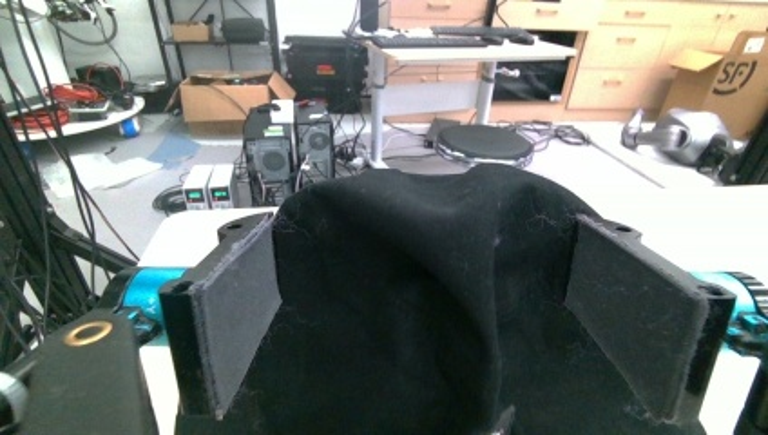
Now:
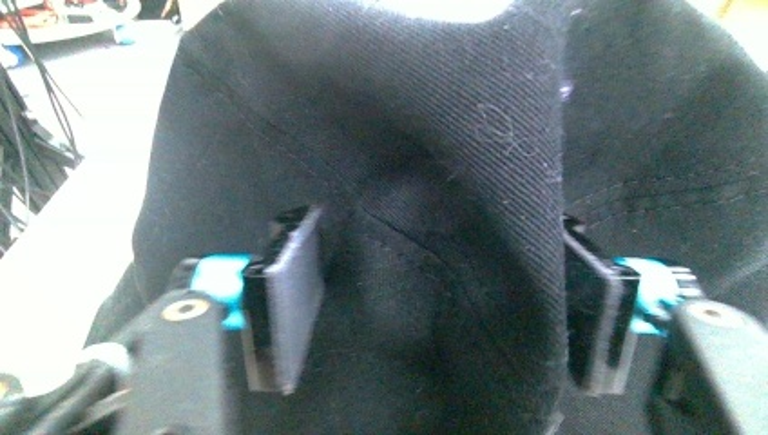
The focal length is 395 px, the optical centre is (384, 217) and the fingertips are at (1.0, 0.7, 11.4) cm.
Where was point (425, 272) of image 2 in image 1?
[430, 330]
